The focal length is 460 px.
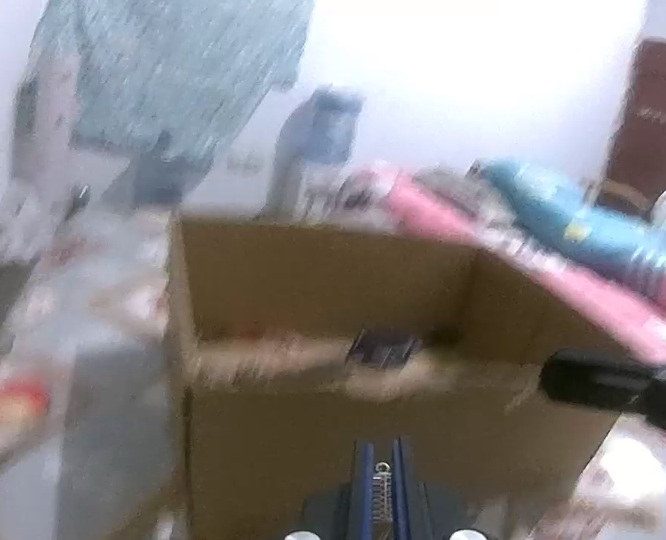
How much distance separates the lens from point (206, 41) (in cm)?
184.2

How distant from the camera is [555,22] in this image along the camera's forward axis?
88.63 inches

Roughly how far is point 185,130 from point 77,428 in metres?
1.96

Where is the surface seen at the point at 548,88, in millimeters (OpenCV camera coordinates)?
(1257, -1156, 2425)

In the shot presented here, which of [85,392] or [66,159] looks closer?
[85,392]

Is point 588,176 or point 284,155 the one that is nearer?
point 284,155

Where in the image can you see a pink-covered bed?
(561,276)

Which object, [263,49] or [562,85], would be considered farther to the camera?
[562,85]

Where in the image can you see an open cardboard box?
(375, 380)

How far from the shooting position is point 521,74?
233.5 centimetres

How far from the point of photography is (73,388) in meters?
0.28

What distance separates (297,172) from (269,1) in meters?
0.85

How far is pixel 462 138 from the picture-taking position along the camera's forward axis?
7.859 feet

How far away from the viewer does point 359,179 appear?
1108 mm

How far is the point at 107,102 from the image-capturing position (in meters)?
1.79

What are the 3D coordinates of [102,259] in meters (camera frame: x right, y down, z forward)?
(-0.265, -0.021, 0.483)

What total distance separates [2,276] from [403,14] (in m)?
2.07

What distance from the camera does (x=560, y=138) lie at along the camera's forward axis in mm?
2599

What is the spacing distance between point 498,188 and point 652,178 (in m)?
2.23
